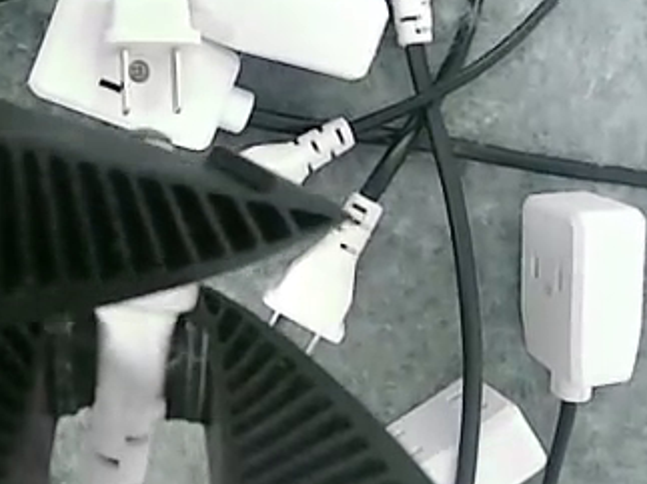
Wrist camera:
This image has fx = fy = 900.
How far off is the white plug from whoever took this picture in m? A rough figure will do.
0.13m
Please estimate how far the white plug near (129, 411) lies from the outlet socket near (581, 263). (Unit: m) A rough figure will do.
0.15m
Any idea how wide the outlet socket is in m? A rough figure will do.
0.03m
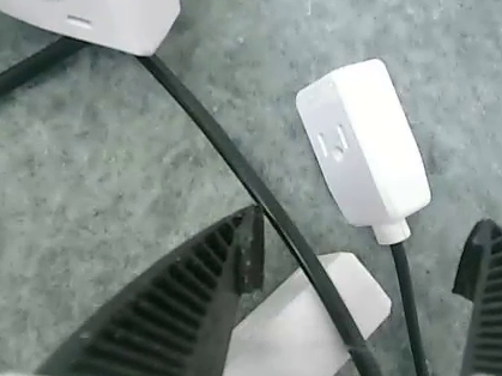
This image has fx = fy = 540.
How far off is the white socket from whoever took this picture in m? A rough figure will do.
0.16m
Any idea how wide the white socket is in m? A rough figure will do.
0.03m
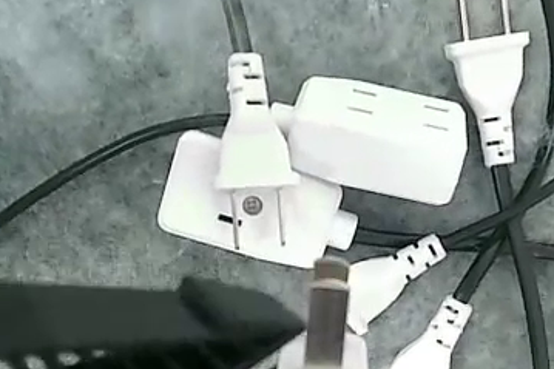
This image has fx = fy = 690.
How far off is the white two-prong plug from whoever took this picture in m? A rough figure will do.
0.12m
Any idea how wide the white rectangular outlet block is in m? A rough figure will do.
0.03m
